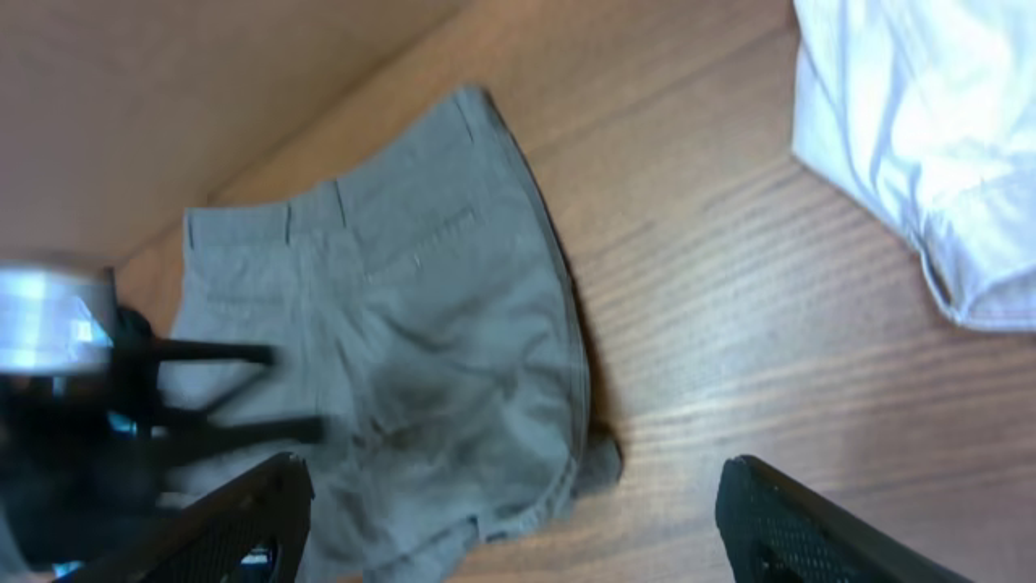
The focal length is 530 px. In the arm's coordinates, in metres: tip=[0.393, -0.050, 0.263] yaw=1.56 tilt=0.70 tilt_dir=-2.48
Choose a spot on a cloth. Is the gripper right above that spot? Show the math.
Cloth: at (915, 83)
Spot straight below the gripper: (714, 385)
Gap right in the image ≈ 0.102 m
Gap up in the image ≈ 0.149 m
Image right, in the arm's axes = (cos(yaw), sin(yaw)) = (cos(1.56), sin(1.56)) = (0.011, 1.000)
Image up, in the arm's axes = (-sin(yaw), cos(yaw)) = (-1.000, 0.011)
Move = gap right × image right + gap up × image up = 0.102 × (0.011, 1.000) + 0.149 × (-1.000, 0.011) = (-0.148, 0.104) m
New position = tip + move = (0.393, -0.050) + (-0.148, 0.104) = (0.245, 0.054) m
Distance to move = √((-0.148)² + 0.104²) = 0.181 m
Lined up (within 0.02 m)? 0.181 ≥ 0.02, so no
